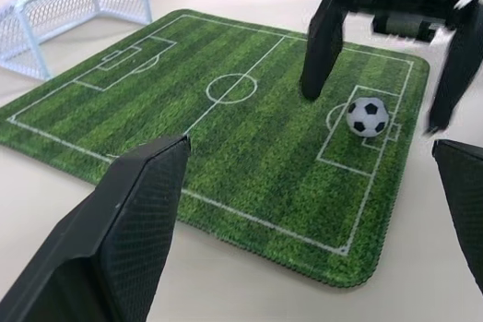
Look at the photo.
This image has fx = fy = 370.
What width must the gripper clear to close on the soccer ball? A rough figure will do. ~23 mm
